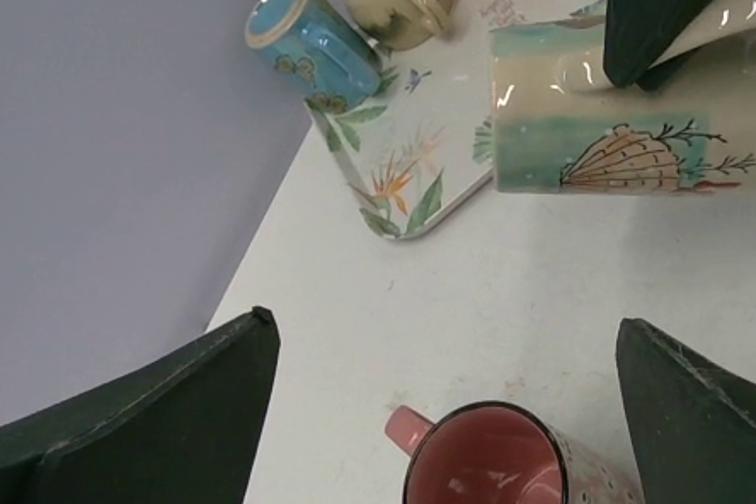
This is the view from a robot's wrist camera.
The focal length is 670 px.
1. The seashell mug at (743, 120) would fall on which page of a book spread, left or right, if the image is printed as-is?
right
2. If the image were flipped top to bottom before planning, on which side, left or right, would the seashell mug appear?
right
